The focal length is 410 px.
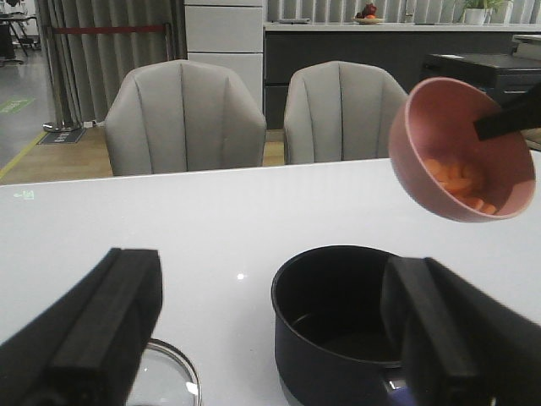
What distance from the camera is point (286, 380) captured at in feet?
1.269

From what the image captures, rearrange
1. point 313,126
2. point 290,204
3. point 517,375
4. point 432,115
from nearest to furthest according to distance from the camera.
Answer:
point 517,375, point 432,115, point 290,204, point 313,126

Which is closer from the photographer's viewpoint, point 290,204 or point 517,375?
point 517,375

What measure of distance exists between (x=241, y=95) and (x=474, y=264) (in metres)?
0.892

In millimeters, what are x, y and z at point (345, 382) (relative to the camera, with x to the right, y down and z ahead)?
(59, 158, 332)

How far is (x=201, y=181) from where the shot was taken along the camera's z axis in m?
0.849

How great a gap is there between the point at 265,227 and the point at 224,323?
0.759ft

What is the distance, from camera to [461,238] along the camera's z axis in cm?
66.5

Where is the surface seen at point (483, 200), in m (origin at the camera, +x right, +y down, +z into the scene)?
(0.182, 0.014, 0.357)

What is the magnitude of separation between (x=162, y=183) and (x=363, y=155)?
0.805m

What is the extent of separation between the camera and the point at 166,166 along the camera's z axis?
131.9 centimetres

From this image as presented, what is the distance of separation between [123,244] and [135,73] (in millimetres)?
795

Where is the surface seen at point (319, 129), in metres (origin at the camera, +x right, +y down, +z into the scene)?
(0.163, -0.181, 1.380)

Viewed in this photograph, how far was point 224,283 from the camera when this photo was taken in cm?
54.5

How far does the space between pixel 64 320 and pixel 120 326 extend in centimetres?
1.1

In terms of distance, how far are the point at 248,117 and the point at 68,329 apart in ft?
3.990

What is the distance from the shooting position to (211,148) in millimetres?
1340

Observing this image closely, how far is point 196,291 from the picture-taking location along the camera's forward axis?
529 mm

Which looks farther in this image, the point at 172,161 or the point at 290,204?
the point at 172,161

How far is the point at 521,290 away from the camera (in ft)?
1.772

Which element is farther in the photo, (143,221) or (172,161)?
(172,161)

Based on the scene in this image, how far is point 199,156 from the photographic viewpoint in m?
1.350

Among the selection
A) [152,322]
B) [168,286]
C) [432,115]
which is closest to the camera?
[152,322]
